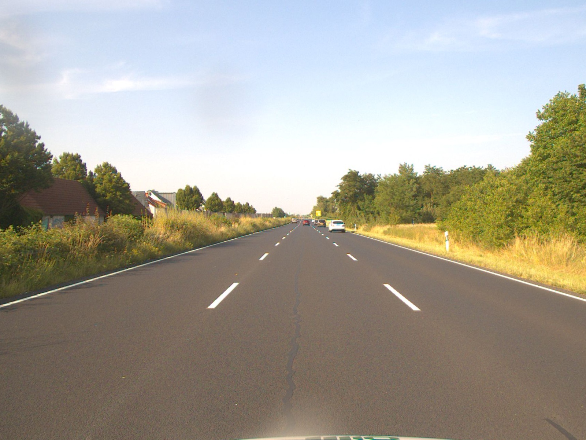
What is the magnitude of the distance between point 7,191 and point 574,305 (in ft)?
167

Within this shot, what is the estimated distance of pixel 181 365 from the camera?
629 centimetres

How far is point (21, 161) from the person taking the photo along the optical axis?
156 ft

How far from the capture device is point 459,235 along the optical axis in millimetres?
41584

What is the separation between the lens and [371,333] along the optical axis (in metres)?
7.99

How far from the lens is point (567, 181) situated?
38.5 m

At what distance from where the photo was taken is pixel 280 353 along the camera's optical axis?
6767 mm

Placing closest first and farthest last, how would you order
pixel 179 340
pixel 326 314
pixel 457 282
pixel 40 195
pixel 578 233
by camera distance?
1. pixel 179 340
2. pixel 326 314
3. pixel 457 282
4. pixel 578 233
5. pixel 40 195

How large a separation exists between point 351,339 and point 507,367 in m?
2.06

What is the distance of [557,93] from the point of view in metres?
41.8

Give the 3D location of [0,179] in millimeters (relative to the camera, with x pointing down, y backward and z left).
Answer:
(-2993, -47423, 22842)

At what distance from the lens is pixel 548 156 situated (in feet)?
139

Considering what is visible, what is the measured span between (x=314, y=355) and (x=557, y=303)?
6377 mm

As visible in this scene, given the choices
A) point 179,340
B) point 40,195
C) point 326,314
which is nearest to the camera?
point 179,340

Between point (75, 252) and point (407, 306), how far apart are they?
32.6ft

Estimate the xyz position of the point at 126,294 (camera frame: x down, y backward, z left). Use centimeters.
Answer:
(142, -1191, 330)

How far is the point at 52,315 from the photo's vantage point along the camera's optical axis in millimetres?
9367

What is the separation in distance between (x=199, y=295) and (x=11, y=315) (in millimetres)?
3544

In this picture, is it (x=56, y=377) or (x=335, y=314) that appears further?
(x=335, y=314)

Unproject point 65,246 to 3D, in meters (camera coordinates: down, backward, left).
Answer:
(0.67, -16.36, 6.16)

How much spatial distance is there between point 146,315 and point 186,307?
36.9 inches

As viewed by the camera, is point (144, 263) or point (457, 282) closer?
point (457, 282)
